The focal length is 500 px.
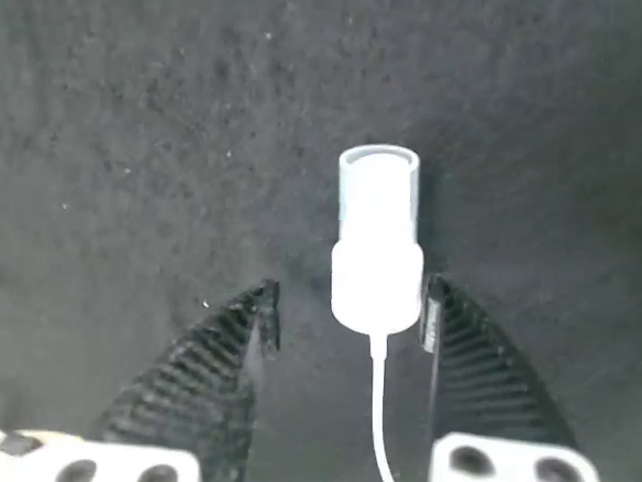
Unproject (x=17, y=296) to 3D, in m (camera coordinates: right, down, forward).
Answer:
(-0.097, 0.018, 0.159)

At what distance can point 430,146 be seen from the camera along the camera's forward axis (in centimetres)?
11.9

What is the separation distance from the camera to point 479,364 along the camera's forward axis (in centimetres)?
10.0

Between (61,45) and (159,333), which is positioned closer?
(61,45)

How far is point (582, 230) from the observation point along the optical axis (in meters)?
0.125

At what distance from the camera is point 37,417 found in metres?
0.198

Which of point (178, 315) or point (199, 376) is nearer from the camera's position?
point (199, 376)

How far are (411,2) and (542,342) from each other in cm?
10.1

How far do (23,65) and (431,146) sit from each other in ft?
0.326

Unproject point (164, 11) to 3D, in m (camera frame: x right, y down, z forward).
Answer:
(-0.034, -0.050, 0.109)

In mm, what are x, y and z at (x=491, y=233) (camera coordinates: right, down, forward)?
(44, -2, 129)

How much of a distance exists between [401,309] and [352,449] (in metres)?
0.085

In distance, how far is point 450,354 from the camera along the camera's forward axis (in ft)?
0.339

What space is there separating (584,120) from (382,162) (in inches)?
1.84

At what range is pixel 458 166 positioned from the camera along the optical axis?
121 millimetres

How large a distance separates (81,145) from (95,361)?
8.1 cm

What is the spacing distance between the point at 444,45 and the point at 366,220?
0.044 metres

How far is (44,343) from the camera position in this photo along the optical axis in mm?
170

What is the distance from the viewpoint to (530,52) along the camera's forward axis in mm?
108

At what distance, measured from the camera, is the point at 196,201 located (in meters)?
0.134

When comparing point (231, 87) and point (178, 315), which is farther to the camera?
point (178, 315)
